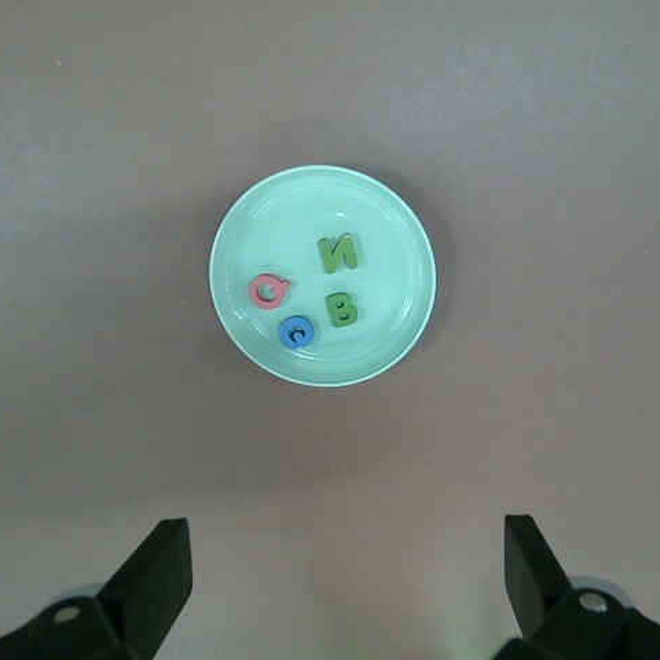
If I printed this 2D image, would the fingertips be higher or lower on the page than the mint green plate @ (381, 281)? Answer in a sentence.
The fingertips are lower in the 2D image.

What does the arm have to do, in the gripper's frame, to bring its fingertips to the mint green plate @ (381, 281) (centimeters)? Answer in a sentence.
Head 1.3 cm to the right, 6.8 cm up and 33.0 cm forward.

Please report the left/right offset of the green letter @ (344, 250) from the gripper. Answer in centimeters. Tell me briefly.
That's 2.0 cm to the left.

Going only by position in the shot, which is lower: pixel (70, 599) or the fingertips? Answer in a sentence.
Pixel (70, 599) is lower in the shot.

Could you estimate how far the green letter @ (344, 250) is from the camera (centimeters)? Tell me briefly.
It's 47.4 cm away.

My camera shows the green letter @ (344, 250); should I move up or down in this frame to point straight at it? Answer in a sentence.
It has to go up to point at the green letter @ (344, 250).

